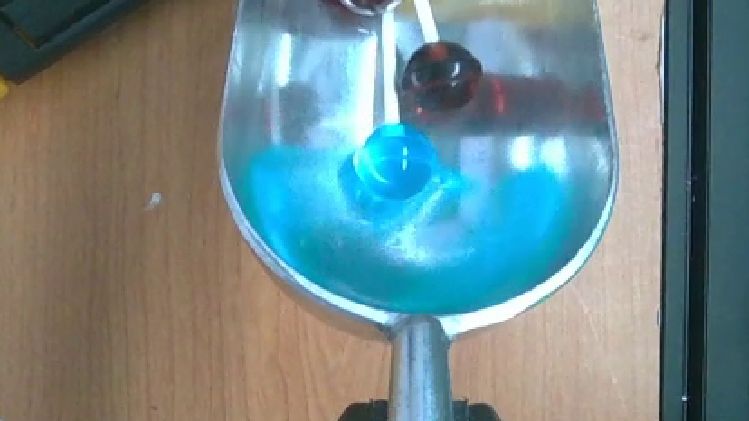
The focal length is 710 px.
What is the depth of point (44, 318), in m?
0.272
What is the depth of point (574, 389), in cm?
28.5
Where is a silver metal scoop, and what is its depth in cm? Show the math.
Location: (442, 264)
Edges: (237, 224), (605, 224)
Size in pixels = 605 − 237 = 368 px
Physical size ≈ 5.5 cm
Distance = focal length × physical size / size in pixels = 710 × 5.5 / 368 = 10.6 cm
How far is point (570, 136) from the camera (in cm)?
11.7
